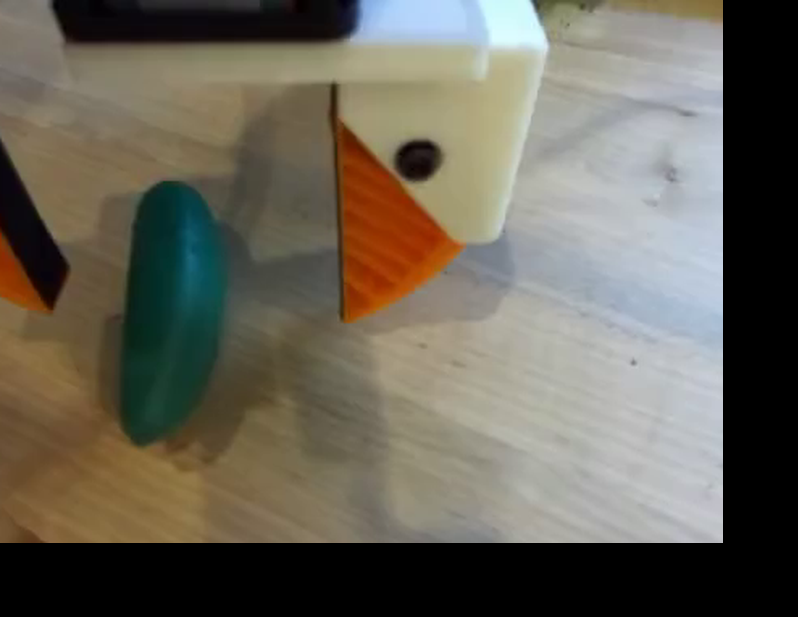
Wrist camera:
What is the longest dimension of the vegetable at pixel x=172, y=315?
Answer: 82 millimeters
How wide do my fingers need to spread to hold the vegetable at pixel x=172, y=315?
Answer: 31 millimeters
